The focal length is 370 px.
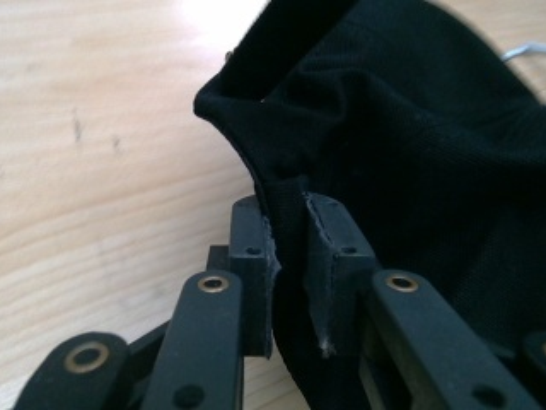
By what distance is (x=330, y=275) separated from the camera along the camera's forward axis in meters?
0.081

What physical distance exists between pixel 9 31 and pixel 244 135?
275 mm

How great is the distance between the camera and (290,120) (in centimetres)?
13.0

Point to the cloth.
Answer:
(430, 154)

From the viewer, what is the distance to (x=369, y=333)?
0.073 meters

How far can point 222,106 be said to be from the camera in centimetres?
11.3

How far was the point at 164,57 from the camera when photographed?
0.278 metres

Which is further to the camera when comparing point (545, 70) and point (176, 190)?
point (545, 70)

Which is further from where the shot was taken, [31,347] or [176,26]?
[176,26]

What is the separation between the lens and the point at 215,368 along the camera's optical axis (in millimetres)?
52

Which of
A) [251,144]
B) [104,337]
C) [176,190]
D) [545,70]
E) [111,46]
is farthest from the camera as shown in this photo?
[545,70]

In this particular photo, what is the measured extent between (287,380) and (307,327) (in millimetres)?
65

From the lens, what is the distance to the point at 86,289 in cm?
16.5

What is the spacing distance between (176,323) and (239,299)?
0.49 inches

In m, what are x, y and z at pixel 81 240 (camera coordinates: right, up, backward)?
(-0.097, -0.018, -0.179)

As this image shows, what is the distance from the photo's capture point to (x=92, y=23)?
0.292 meters

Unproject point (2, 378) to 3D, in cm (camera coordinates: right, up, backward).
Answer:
(-10.8, -6.9, -13.9)

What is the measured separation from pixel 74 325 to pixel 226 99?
0.388ft
